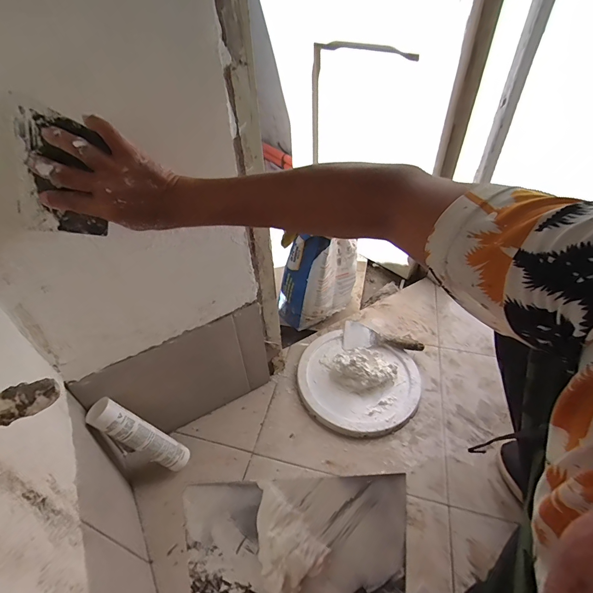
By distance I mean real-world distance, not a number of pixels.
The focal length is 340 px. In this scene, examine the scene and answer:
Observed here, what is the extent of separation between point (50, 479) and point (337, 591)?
0.377 meters

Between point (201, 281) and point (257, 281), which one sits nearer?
point (201, 281)

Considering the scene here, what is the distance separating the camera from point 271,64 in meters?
1.956

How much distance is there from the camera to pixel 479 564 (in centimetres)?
62.9

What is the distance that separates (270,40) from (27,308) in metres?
2.028

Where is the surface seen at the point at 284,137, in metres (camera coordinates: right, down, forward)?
(-0.078, -1.019, 2.183)

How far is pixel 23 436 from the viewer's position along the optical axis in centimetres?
38.5

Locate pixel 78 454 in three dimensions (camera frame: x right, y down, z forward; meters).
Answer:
(-0.335, 0.243, 0.523)

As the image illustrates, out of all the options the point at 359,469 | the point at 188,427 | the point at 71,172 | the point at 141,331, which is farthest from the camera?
the point at 188,427

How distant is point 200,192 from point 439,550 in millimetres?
747

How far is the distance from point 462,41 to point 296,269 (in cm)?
68.6

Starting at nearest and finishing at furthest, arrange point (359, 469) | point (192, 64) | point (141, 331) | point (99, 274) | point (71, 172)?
point (71, 172), point (192, 64), point (99, 274), point (141, 331), point (359, 469)

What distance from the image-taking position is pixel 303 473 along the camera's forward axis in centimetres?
74.8

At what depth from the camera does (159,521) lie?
2.220ft

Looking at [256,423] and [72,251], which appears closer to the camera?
[72,251]

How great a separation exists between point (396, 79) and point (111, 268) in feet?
3.357

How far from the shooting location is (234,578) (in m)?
0.217

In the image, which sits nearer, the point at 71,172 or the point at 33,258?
the point at 71,172

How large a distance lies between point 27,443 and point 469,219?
1.682ft

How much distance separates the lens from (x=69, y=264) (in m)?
0.481

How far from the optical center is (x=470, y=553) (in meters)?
0.641

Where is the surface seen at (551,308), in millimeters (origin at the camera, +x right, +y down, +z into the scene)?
(169, 8, 226)

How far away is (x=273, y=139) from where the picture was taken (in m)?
2.245
